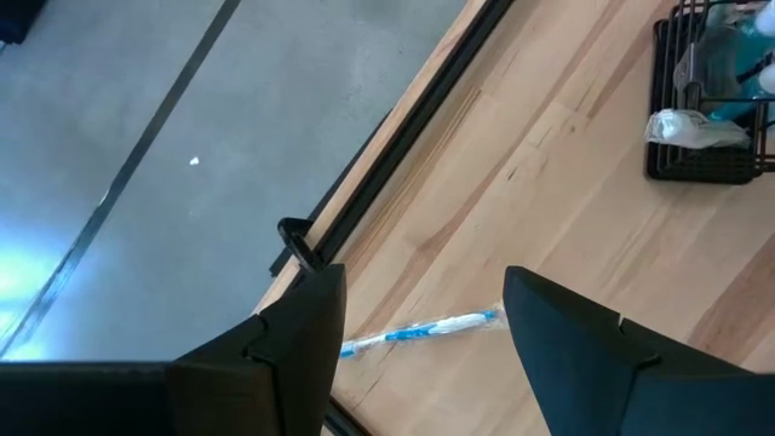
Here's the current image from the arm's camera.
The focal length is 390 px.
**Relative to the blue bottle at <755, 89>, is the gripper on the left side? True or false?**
True.

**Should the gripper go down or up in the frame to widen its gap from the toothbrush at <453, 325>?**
up

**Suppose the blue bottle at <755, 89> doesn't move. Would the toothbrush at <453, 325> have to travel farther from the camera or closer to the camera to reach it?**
closer

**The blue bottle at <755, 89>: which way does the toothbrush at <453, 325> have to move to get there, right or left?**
right

